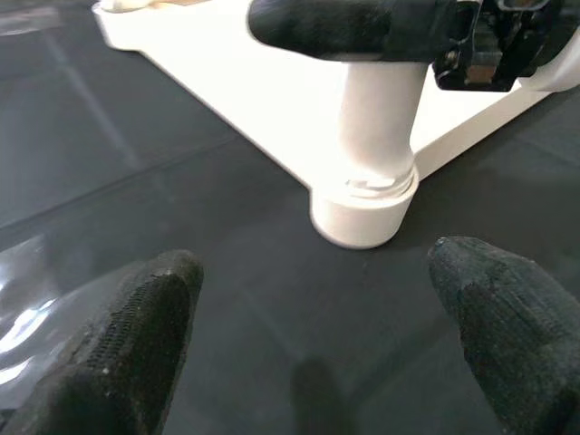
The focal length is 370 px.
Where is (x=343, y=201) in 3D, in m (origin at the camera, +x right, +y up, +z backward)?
(0.026, 0.008, -0.189)

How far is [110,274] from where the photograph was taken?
19.5cm

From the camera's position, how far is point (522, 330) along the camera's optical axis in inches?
2.64

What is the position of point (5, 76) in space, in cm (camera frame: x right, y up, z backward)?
(-28.9, 14.2, -36.9)

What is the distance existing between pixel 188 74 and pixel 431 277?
320 millimetres

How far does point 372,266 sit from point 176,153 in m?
0.168

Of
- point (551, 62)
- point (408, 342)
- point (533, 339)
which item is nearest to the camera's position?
point (533, 339)

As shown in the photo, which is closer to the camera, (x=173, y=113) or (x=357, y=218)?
(x=357, y=218)

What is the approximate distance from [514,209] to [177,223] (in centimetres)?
21.0

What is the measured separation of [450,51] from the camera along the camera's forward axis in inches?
4.45

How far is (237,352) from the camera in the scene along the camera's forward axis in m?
0.164

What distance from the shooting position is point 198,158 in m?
0.269

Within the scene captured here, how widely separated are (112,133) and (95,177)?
59 millimetres

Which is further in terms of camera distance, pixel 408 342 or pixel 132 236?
pixel 132 236

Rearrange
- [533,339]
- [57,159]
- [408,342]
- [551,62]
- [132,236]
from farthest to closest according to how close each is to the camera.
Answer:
[57,159]
[132,236]
[408,342]
[551,62]
[533,339]

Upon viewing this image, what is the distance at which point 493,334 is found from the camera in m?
0.074

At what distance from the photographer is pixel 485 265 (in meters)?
0.076

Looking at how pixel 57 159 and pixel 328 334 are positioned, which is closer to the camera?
pixel 328 334

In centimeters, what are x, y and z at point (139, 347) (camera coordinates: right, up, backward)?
(-2.8, -2.3, -6.6)

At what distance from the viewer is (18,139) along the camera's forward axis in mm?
293

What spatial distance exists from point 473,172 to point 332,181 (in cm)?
12.5

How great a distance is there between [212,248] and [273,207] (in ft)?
0.152

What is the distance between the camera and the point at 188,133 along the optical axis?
294mm
